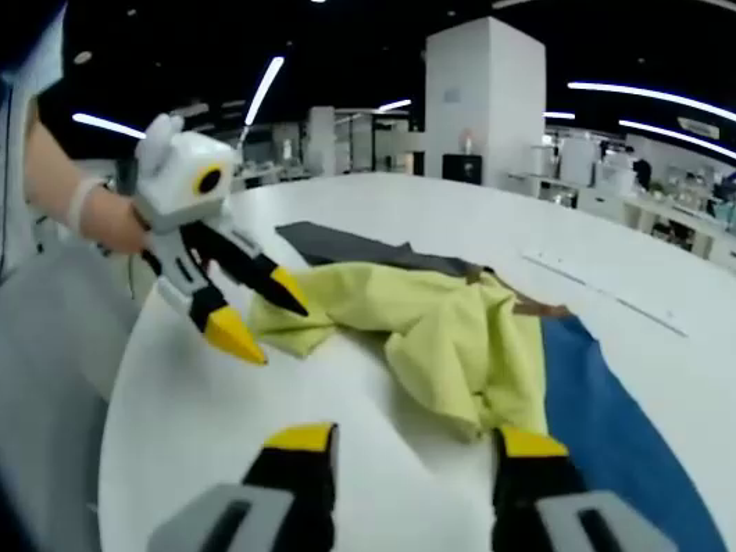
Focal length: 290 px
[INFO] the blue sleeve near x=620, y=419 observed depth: 0.123 metres
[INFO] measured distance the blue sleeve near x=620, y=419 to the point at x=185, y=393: 0.337 metres
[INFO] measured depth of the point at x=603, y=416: 0.130 metres
